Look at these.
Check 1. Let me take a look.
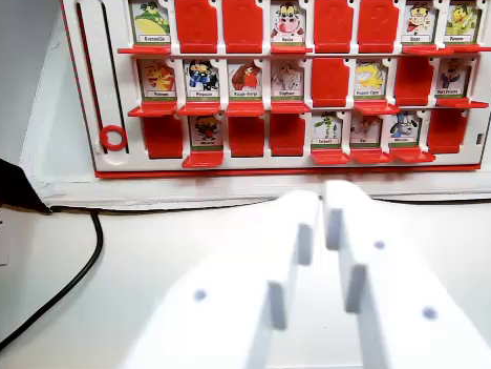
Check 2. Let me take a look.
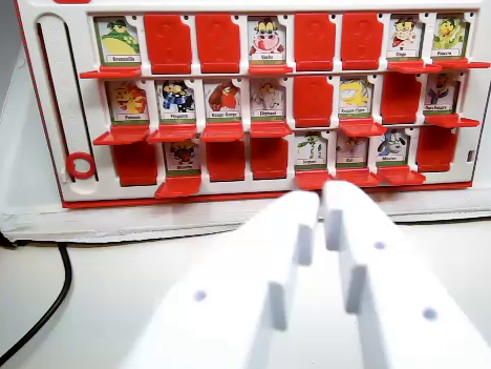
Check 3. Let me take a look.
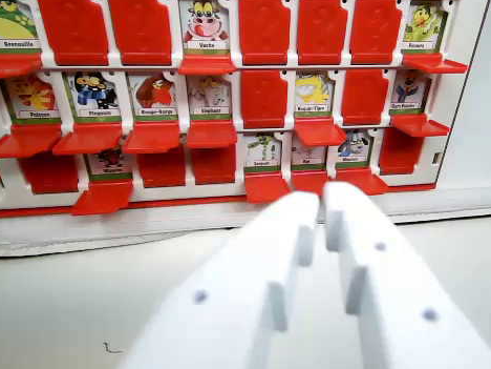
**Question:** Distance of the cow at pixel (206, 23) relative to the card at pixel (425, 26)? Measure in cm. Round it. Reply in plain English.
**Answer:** Best guess: 13 centimeters.

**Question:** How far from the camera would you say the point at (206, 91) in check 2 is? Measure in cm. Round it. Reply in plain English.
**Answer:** I'd say 25 centimeters.

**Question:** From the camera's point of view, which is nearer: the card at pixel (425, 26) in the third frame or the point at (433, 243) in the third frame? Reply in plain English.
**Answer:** The nearer one is the card at pixel (425, 26) in the third frame.

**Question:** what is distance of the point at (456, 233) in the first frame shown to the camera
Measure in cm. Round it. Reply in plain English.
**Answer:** I'd estimate 29 centimeters.

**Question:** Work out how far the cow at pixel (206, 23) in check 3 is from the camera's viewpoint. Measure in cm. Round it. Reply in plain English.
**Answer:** 19 centimeters.

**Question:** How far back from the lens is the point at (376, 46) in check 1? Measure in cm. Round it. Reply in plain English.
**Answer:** About 25 centimeters.

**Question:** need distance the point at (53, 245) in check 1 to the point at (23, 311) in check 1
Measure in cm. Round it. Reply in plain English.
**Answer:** That's roughly 5 centimeters.

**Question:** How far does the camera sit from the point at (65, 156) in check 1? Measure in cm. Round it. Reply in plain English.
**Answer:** 31 centimeters or so.

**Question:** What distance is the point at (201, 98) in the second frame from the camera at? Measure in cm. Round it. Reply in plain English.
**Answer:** Somewhere near 25 centimeters.

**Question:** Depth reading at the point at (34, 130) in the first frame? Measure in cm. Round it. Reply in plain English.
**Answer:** Around 32 centimeters.

